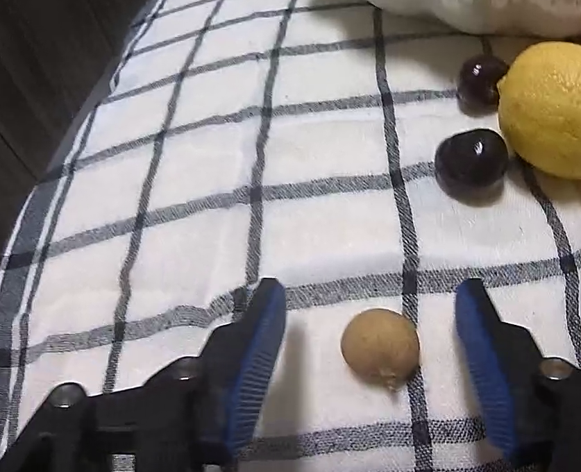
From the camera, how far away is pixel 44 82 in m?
0.831

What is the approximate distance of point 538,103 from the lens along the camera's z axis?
124 mm

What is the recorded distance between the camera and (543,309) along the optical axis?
0.126 meters

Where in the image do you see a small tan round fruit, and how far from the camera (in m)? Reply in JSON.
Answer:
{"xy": [380, 346], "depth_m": 0.116}

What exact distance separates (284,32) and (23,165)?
813 millimetres

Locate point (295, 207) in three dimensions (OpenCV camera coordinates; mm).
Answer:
(2, -11, 174)

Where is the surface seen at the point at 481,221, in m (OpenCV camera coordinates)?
(0.072, -0.004, 0.150)

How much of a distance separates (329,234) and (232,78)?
0.122 m

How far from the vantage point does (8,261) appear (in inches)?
7.72

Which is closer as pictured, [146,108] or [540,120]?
[540,120]

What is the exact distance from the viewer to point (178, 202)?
0.622 ft

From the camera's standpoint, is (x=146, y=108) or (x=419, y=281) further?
(x=146, y=108)

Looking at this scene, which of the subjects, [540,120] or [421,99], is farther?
[421,99]

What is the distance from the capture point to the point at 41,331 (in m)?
0.168

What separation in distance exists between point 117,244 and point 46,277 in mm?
44

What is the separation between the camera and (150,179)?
0.661ft

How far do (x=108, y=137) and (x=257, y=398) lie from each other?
191 millimetres

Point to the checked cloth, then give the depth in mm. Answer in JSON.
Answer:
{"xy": [236, 152], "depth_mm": 198}

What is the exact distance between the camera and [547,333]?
0.121 metres
